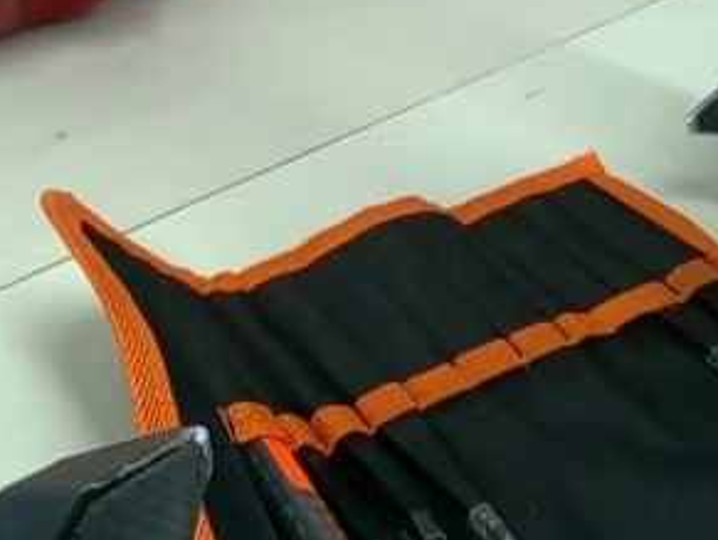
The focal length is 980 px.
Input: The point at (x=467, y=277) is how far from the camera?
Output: From the viewpoint of this photo, the point at (x=467, y=277) is 0.28 m away.
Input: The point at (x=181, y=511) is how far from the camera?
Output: From the viewpoint of this photo, the point at (x=181, y=511) is 0.09 m away.
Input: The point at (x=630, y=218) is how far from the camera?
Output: From the viewpoint of this photo, the point at (x=630, y=218) is 0.31 m away.
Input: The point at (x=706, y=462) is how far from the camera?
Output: From the viewpoint of this photo, the point at (x=706, y=462) is 0.23 m away.
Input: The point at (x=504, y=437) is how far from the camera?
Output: From the viewpoint of this photo, the point at (x=504, y=437) is 0.23 m away.
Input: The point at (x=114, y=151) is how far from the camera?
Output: From the viewpoint of this photo, the point at (x=114, y=151) is 0.34 m away.
